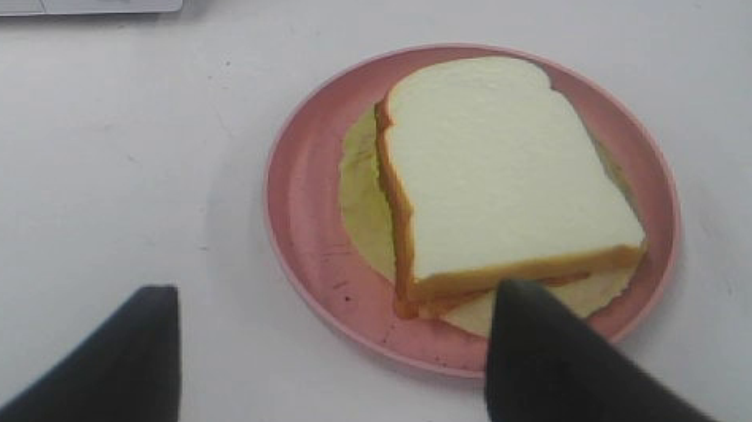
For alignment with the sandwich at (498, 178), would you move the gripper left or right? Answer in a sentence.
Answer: That's right.
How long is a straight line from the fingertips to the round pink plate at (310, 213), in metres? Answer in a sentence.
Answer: The round pink plate at (310, 213) is 0.310 meters away.
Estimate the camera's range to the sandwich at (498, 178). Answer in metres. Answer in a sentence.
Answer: The sandwich at (498, 178) sits about 0.381 meters away.
